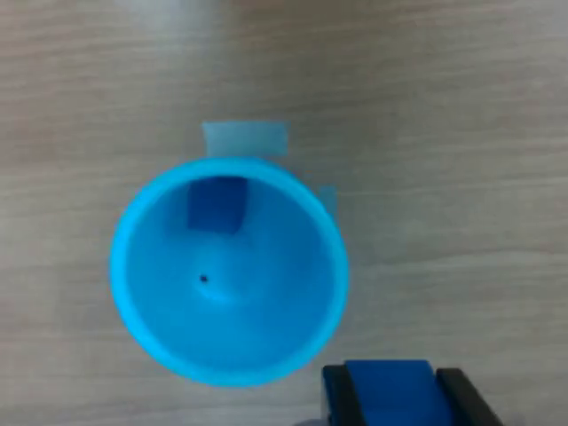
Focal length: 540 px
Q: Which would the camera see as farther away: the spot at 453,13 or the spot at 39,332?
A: the spot at 39,332
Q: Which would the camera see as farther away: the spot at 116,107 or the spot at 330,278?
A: the spot at 116,107
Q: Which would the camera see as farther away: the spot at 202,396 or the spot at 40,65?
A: the spot at 202,396
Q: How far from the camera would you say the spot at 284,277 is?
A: 29cm
